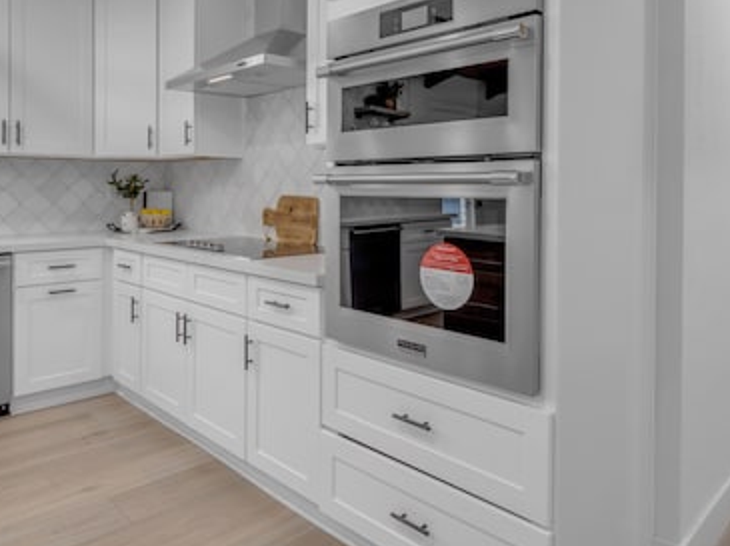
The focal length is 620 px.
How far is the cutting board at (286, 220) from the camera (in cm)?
325.0
